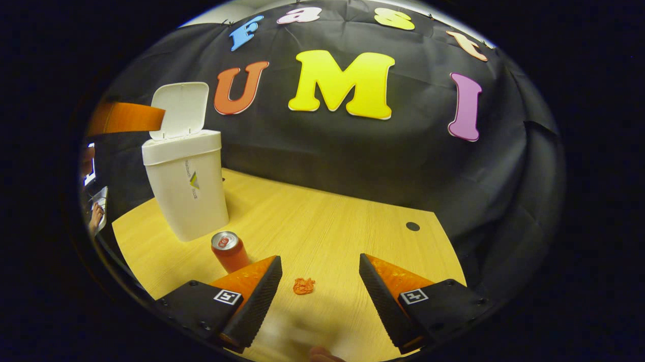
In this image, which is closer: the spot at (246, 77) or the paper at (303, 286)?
the paper at (303, 286)
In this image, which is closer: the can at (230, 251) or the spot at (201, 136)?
the can at (230, 251)
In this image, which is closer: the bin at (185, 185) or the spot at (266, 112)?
the bin at (185, 185)
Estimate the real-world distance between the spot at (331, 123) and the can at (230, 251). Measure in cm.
approx. 49.2 centimeters
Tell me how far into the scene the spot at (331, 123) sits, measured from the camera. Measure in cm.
approx. 50.9 centimeters
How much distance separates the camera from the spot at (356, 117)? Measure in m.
approx. 0.476 meters
